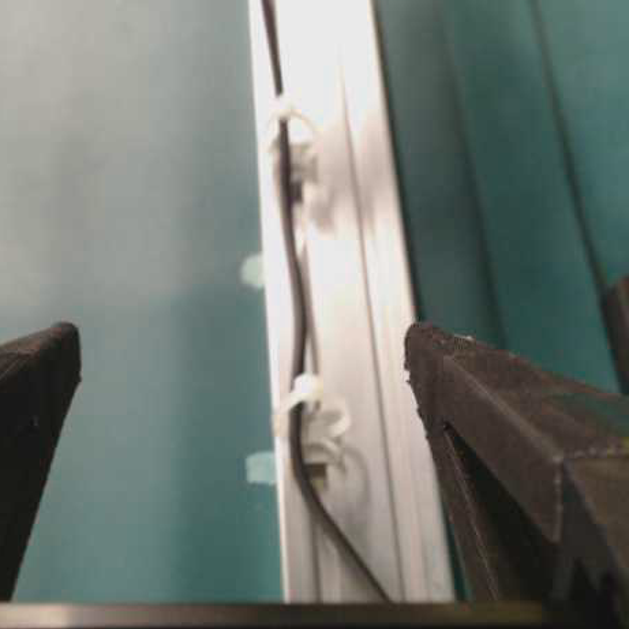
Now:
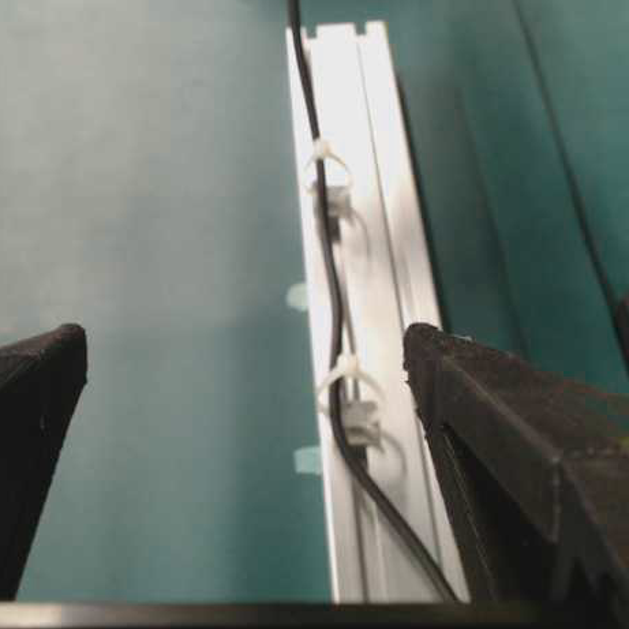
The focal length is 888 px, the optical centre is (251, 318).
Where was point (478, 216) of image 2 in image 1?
[457, 178]
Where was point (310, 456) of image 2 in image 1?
[264, 463]
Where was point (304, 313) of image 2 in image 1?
[260, 290]
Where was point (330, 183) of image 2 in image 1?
[294, 140]
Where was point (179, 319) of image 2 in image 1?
[118, 294]
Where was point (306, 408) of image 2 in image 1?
[260, 409]
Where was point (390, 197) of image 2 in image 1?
[361, 151]
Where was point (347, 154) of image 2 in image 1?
[313, 103]
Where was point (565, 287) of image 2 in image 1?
[551, 266]
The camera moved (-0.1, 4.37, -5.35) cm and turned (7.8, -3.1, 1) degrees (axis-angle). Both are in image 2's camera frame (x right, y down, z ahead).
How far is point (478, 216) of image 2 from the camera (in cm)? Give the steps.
Same point in image 1: (457, 178)
Lens distortion: small
With the camera's turn undone = (457, 178) rotated by (-7.8, 3.1, -1) degrees = (504, 295)
Parallax in y = 295 − 216 = 79 px
Pixels from centre = 295 − 318 = -23 px
Depth = (focal length × move down − pixels from centre × move ahead) / parallax = (888 × 4.37 − (-23) × (-5.35)) / 79 = (3880.56 − 123.05) / 79 = 3757.51 / 79 = 47.6 cm
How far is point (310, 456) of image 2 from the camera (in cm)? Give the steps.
Same point in image 1: (264, 463)
Lens distortion: small
With the camera's turn undone = (264, 463) rotated by (-7.8, 3.1, -1) degrees = (317, 591)
Parallax in y = 591 − 456 = 135 px
Pixels from centre = 591 − 318 = 273 px
Depth = (focal length × move down − pixels from centre × move ahead) / parallax = (888 × 4.37 − 273 × (-5.35)) / 135 = (3880.56 − (-1460.55)) / 135 = 5341.11 / 135 = 39.6 cm
